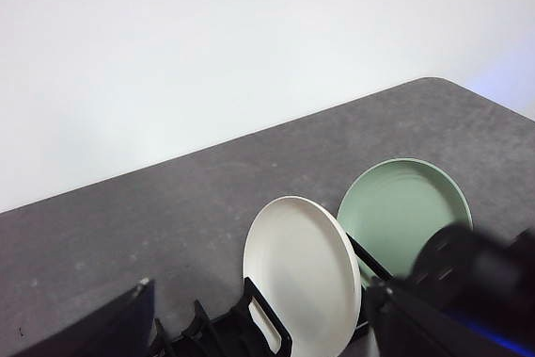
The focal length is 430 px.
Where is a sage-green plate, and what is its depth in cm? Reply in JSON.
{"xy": [396, 205], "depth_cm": 59.8}
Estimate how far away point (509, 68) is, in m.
1.349
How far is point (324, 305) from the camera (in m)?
0.494
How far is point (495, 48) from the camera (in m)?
1.254
